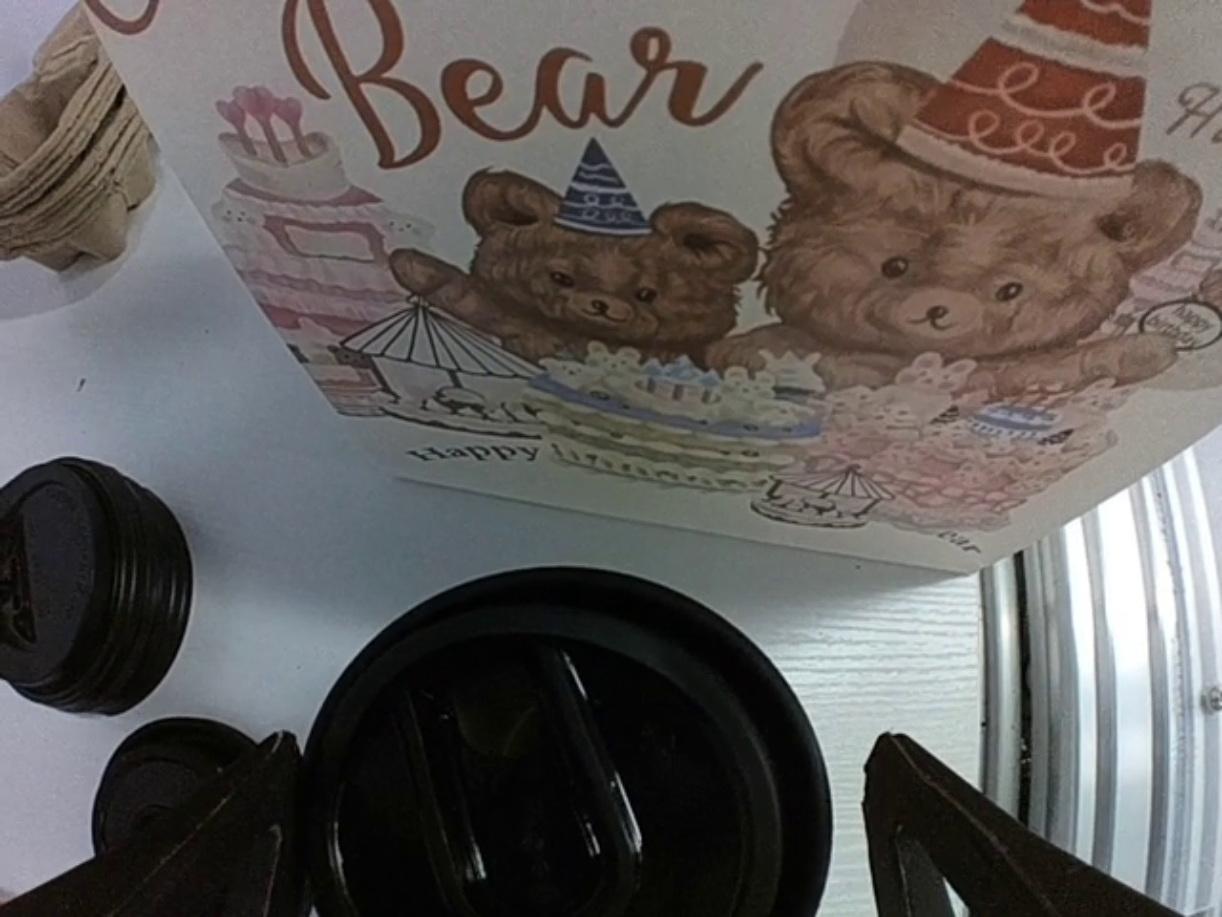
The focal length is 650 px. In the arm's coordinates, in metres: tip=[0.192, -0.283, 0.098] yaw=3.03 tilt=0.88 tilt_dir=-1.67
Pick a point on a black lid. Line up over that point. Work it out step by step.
Black lid: at (579, 778)
Going straight down, the gripper lands at: (591, 783)
Offset right in the picture: about -0.001 m
Offset up in the picture: about 0.001 m
Picture right, in the arm's axes = (cos(yaw), sin(yaw)) = (cos(3.03), sin(3.03)) = (-0.994, 0.111)
Picture up, in the arm's axes = (-sin(yaw), cos(yaw)) = (-0.111, -0.994)
Move = offset right * picture right + offset up * picture up = -0.001 * (-0.994, 0.111) + 0.001 * (-0.111, -0.994) = (0.001, -0.001) m
Target = tip + move = (0.192, -0.283) + (0.001, -0.001) = (0.193, -0.284) m
Length of the move = sqrt(0.001^2 + (-0.001)^2) = 0.001 m
Lined up already (within 0.02 m)? 0.001 < 0.02, so yes
